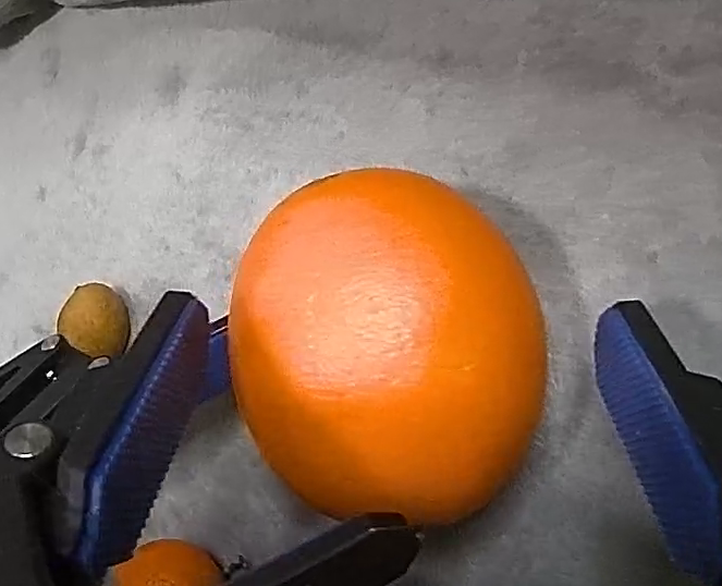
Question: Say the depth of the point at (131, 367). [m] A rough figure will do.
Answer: 0.10 metres.

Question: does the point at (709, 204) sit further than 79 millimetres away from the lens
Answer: Yes.

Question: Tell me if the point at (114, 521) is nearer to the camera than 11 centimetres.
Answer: Yes.

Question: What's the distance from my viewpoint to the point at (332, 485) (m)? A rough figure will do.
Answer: 0.13 metres.

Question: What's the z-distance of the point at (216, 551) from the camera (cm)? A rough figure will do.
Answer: 20 centimetres.

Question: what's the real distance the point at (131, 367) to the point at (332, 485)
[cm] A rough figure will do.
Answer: 5 centimetres.

